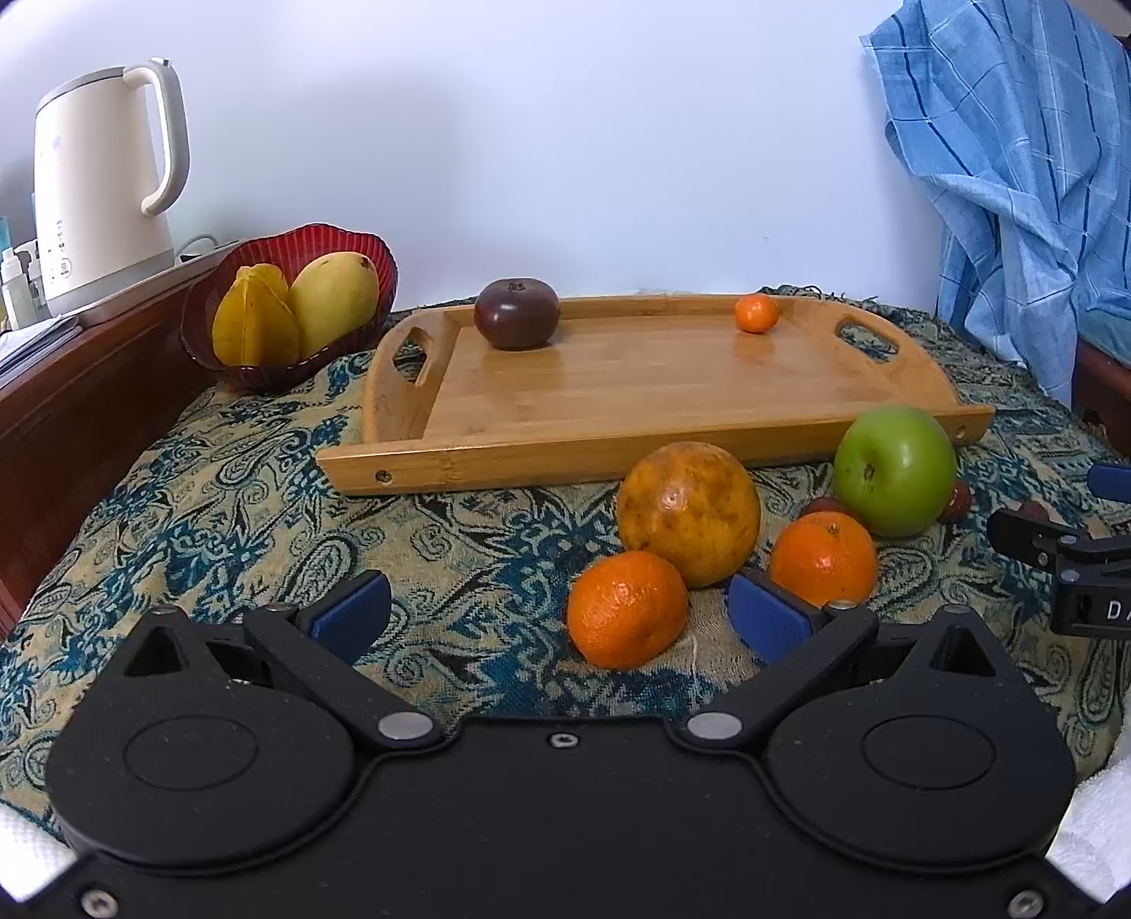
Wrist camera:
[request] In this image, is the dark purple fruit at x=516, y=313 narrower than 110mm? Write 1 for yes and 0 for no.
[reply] 1
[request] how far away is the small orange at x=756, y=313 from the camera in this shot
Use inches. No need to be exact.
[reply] Measured from the camera, the small orange at x=756, y=313 is 16in away.
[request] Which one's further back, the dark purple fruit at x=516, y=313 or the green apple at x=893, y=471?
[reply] For the dark purple fruit at x=516, y=313 versus the green apple at x=893, y=471, the deeper object is the dark purple fruit.
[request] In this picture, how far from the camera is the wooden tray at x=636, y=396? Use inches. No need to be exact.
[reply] From the viewpoint of this photo, the wooden tray at x=636, y=396 is 12in away.
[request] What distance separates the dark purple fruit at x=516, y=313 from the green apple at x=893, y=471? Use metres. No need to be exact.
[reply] From the dark purple fruit at x=516, y=313 to the green apple at x=893, y=471 it is 0.27m.
